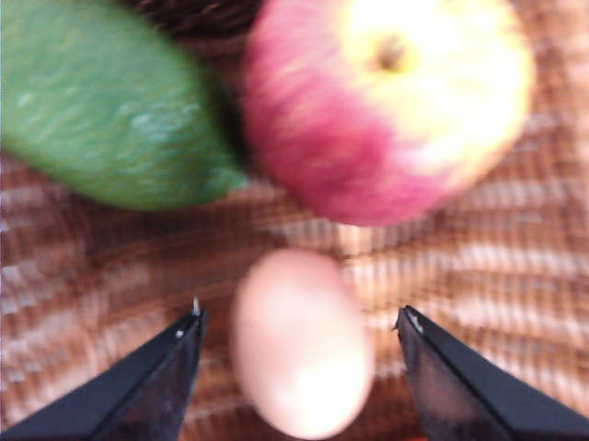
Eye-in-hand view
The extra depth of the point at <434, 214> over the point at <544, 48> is 5 cm.
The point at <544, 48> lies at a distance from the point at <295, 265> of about 9 cm.
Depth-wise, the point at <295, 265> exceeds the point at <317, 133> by 4 cm.
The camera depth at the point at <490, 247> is 14 cm.
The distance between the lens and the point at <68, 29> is 10 cm.
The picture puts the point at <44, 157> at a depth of 10 cm.
